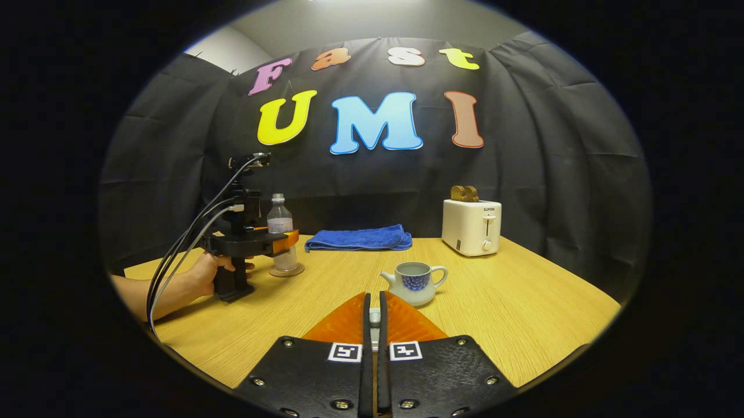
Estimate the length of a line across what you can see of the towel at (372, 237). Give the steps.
True span ≈ 33.3 cm
Opposite edges: (311, 238), (411, 237)
Span in pixels = √((411 − 311)² + (238 − 237)²) = 100 px
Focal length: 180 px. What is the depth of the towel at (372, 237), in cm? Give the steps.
Depth = focal length × true span / span in pixels = 180 × 33.3 / 100 = 59.9 cm
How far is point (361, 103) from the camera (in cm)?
63.4
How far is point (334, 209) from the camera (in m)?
0.707
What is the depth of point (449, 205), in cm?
55.4
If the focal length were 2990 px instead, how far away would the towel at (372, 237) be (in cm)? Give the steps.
Depth = focal length × true span / span in pixels = 2990 × 33.3 / 100 = 995.7 cm
